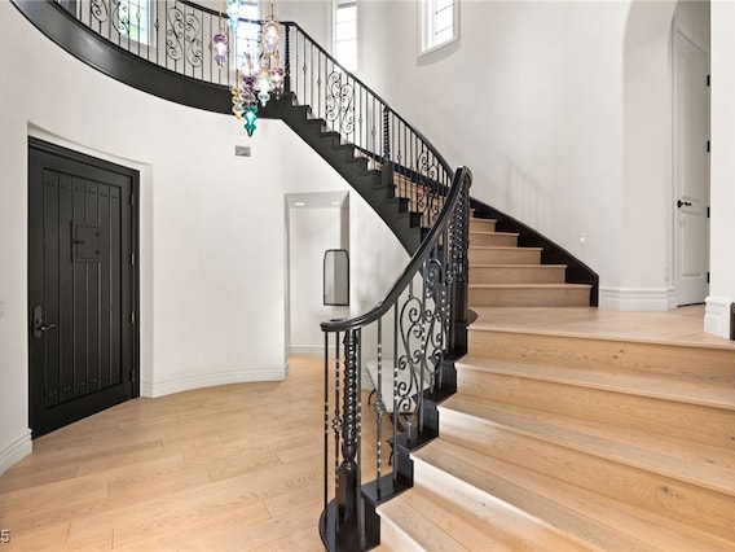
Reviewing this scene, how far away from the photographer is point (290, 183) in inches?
214

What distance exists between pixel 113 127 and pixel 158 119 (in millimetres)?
546

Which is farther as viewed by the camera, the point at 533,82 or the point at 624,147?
the point at 533,82

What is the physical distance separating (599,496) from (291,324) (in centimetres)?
601

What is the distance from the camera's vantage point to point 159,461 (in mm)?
2956

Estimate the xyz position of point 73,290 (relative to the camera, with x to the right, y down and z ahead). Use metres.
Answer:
(-2.77, 0.14, 3.70)

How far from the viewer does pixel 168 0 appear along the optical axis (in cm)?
559

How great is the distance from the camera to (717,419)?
1675 mm

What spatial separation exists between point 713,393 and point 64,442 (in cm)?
432

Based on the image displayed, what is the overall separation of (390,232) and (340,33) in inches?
150

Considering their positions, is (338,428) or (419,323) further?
(419,323)

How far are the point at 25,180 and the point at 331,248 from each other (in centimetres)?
453

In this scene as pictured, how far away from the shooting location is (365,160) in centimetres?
457

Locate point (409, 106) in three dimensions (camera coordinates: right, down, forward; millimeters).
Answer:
(613, -2493, 6024)

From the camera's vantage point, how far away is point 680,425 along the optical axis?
5.70 feet

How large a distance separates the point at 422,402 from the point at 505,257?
233cm

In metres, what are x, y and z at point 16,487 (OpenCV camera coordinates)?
(-2.30, 1.38, 2.55)

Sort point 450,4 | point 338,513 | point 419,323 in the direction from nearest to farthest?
point 338,513 < point 419,323 < point 450,4

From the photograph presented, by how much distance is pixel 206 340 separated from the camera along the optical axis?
4927mm

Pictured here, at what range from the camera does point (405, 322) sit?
17.9ft

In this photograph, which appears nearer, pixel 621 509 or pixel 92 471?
pixel 621 509

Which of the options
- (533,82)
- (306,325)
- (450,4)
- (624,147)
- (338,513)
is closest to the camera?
(338,513)

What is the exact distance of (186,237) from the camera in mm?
4718
